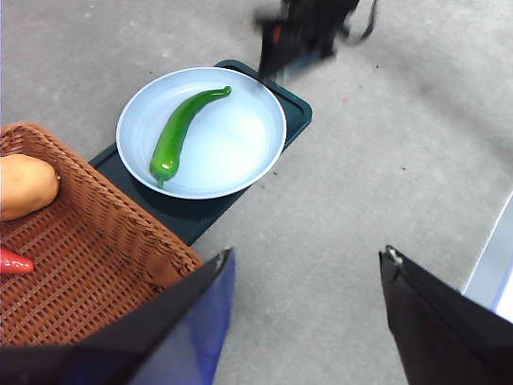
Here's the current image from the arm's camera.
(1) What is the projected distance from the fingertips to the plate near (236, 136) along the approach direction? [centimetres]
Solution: 43.2 cm ahead.
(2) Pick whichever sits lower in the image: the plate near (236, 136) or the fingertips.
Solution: In the image, the fingertips appear lower than the plate near (236, 136).
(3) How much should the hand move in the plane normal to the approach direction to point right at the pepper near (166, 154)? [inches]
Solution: The in-plane displacement from the gripper axis to the pepper near (166, 154) amounts to 6.6 in to the left and 3.2 in down.
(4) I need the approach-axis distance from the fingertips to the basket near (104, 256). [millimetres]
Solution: 280 mm or so.
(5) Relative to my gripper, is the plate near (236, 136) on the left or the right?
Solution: Left.
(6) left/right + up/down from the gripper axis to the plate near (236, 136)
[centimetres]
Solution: In the gripper frame, pointing the fingers straight at the plate near (236, 136) calls for a shift of 9.5 cm to the left and 7.7 cm down.
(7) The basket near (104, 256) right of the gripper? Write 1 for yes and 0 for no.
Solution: 0
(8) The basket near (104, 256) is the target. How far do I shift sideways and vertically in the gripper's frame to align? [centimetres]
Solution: To line the gripper up with the basket near (104, 256) in its own frame, it should move 21.2 cm to the left and 16.3 cm down.
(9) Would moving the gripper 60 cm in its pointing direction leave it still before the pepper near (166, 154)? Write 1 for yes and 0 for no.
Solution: 0
